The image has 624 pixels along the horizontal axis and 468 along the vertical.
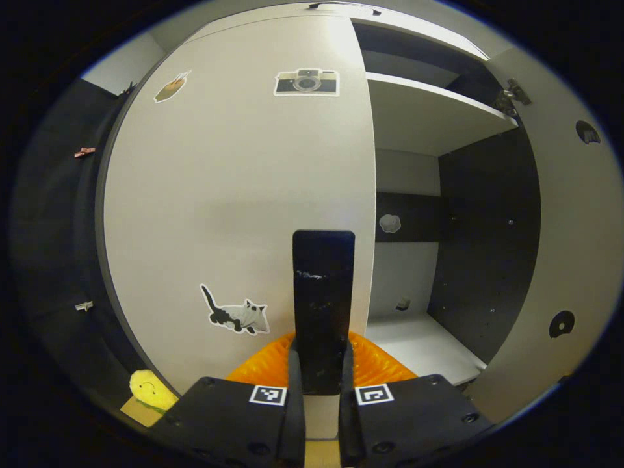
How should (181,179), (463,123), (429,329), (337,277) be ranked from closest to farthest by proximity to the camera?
(337,277), (181,179), (463,123), (429,329)

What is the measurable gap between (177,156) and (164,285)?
11.7 centimetres

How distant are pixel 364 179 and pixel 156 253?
170 mm

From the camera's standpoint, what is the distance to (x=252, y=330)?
5.54 inches

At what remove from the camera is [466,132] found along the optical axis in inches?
9.06

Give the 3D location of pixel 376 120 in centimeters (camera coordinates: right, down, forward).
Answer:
(10.0, -20.7, 27.5)

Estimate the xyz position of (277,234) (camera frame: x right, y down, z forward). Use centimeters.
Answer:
(-2.2, 0.1, 13.1)

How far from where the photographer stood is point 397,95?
18.3 centimetres

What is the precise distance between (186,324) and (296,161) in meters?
0.175

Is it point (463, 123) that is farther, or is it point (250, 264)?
point (463, 123)

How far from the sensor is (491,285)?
0.234m

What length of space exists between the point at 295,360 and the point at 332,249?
0.236 feet

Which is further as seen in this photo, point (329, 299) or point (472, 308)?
point (472, 308)

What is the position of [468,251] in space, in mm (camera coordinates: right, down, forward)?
(295, 36, 311)

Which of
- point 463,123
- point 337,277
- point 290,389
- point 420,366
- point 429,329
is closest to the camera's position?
point 290,389

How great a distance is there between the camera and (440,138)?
0.957ft

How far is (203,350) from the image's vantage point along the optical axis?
0.146 metres

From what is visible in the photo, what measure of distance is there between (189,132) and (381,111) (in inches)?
9.84

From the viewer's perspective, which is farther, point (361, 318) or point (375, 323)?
point (375, 323)

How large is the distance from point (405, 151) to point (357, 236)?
40.4 cm

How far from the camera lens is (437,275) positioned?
423mm

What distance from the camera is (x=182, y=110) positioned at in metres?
0.120

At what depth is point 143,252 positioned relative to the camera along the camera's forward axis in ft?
0.439
